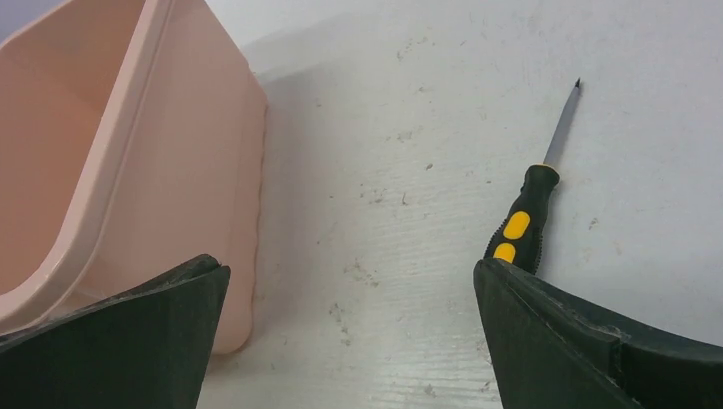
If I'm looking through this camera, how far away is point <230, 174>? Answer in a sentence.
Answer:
Along the camera's viewing axis, point <230, 174> is 298 mm out.
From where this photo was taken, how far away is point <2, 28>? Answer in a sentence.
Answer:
Point <2, 28> sits 707 mm from the camera.
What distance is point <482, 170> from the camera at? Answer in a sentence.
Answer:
Point <482, 170> is at a depth of 268 mm.
